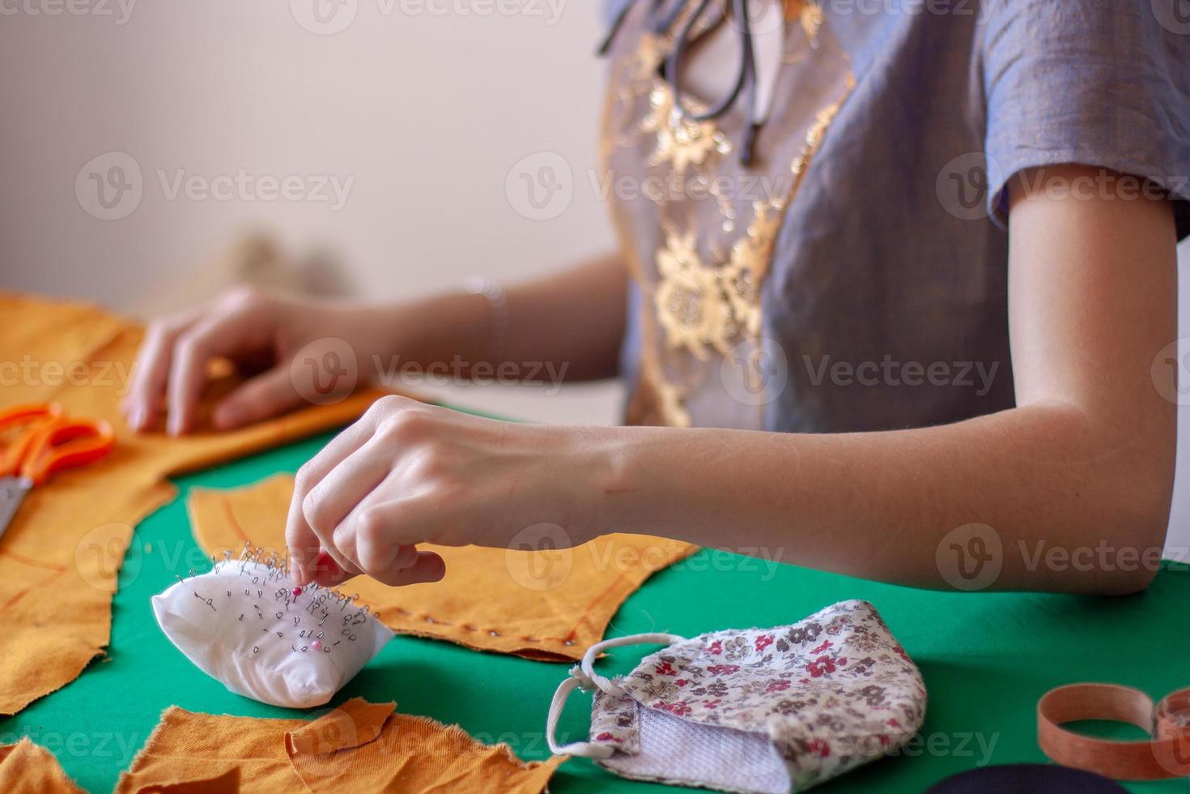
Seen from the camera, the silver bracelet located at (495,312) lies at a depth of 42.8 inches.
